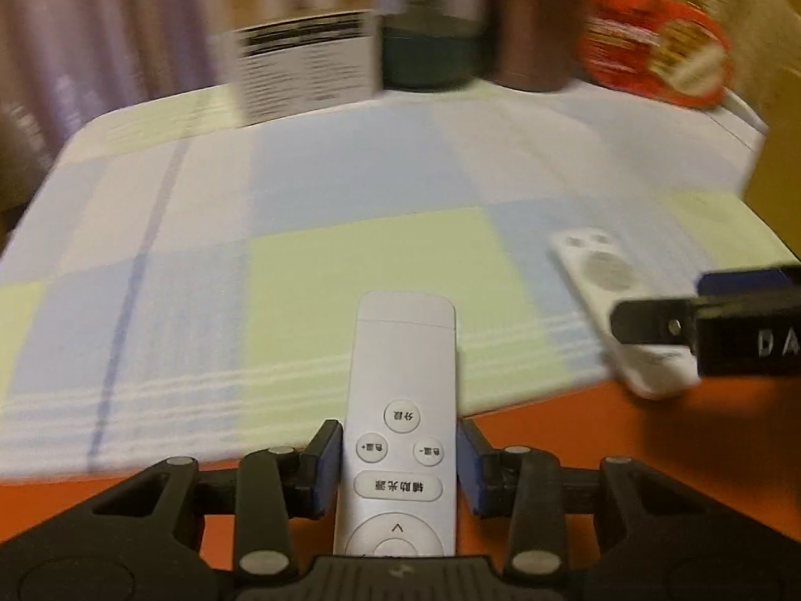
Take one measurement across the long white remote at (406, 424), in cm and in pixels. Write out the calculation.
Physical size ≈ 3.6 cm
Edges: (344, 423), (455, 425)
Apparent size = √((455 - 344)² + (425 - 423)²) = 111 px
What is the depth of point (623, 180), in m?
0.32
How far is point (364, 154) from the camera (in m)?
0.33
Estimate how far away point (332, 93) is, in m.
0.39
